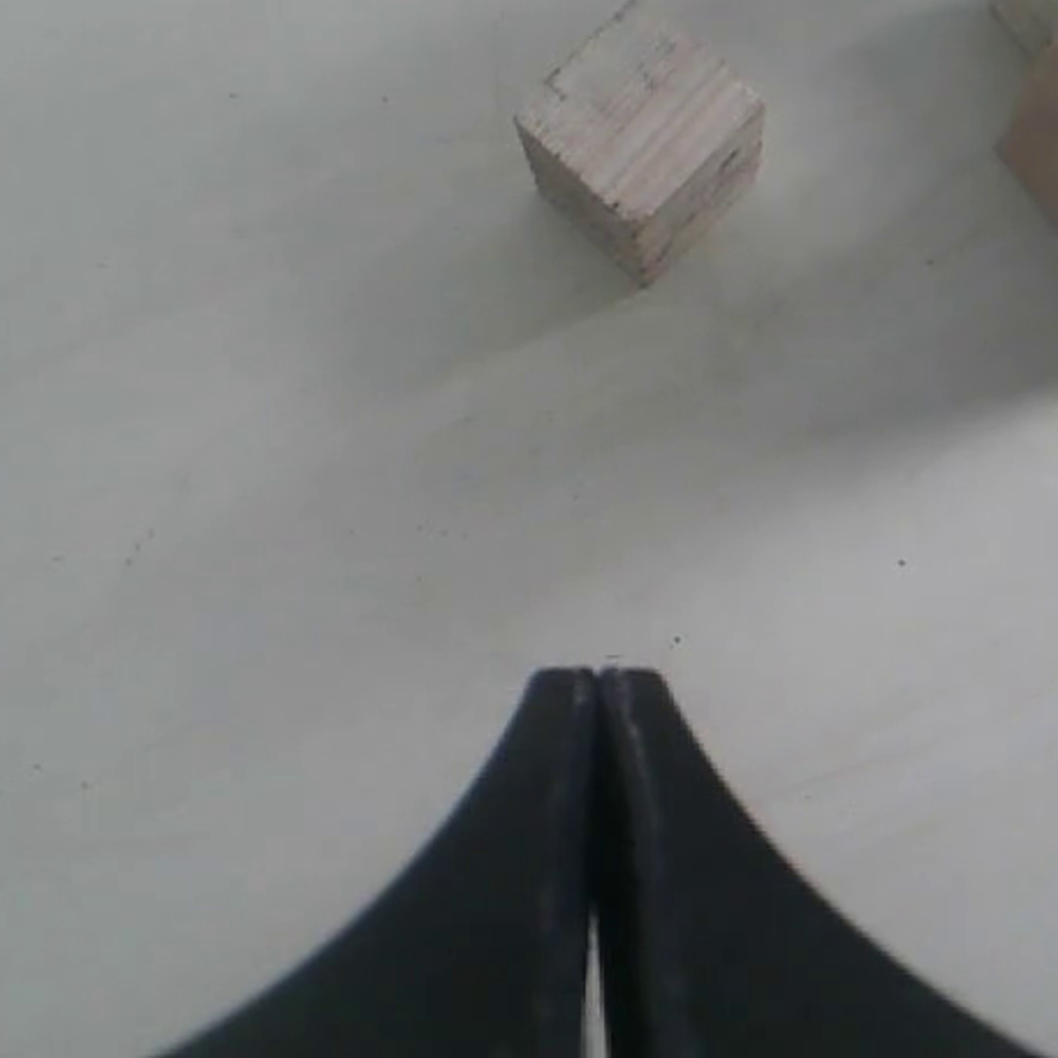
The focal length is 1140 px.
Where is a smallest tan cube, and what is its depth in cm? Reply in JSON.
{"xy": [642, 133], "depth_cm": 31.0}
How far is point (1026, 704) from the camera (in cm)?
32.1
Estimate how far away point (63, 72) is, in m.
0.39
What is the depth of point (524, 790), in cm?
9.0
